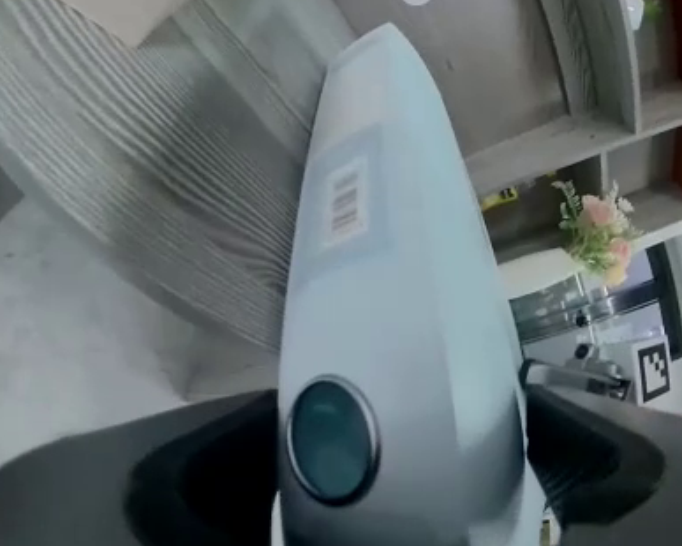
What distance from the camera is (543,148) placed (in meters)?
0.316

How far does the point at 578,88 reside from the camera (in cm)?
27.0

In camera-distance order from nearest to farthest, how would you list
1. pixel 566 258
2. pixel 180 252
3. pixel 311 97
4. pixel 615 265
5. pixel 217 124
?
pixel 180 252 → pixel 217 124 → pixel 311 97 → pixel 615 265 → pixel 566 258

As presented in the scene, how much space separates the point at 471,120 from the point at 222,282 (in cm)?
48.5

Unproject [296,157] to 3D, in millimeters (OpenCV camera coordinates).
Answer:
(-24, -58, 129)

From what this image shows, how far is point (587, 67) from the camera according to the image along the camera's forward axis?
237 millimetres

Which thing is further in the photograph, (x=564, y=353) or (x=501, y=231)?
(x=564, y=353)

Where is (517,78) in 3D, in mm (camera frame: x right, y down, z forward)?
(271, -325, 308)

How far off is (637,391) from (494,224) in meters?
0.470

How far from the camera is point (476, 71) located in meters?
0.323

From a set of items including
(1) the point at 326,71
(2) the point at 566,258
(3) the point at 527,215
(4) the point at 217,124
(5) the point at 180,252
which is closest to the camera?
(5) the point at 180,252

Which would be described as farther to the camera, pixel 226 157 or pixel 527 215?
pixel 527 215

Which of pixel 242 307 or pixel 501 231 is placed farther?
pixel 501 231

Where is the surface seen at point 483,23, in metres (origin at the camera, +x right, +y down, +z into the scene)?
(0.191, -0.378, 0.265)

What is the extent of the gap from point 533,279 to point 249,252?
48.0cm

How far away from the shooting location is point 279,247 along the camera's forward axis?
105 millimetres

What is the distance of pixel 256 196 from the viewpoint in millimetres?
102

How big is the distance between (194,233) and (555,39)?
51.9cm

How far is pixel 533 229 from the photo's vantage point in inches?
19.98

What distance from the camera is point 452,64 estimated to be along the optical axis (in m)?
0.327

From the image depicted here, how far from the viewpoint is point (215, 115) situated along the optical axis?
0.094m

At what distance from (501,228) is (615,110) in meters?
0.347

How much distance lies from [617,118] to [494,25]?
0.247m
